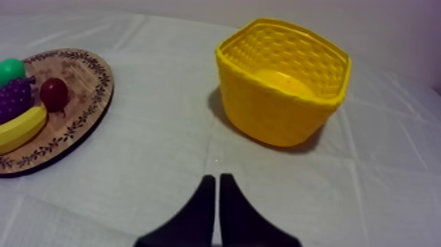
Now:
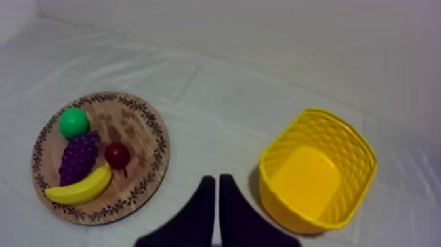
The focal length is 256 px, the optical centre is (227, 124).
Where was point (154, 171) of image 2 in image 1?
[96, 104]
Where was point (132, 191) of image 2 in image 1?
[69, 127]
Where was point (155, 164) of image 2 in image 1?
[96, 97]
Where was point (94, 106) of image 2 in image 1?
[34, 65]
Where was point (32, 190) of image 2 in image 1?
out of view
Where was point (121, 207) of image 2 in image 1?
[56, 145]
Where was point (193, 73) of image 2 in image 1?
[136, 28]
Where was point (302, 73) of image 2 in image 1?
[248, 16]
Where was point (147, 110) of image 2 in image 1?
[89, 56]
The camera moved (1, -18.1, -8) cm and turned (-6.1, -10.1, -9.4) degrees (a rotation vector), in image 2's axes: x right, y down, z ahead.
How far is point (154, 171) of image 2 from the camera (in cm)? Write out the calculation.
Same point in image 1: (96, 104)
Lens distortion: too large to triangulate
Depth by eye ~ 44.7 cm
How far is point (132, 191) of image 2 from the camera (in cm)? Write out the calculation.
Same point in image 1: (69, 127)
Lens distortion: too large to triangulate
Depth by eye ~ 42.0 cm
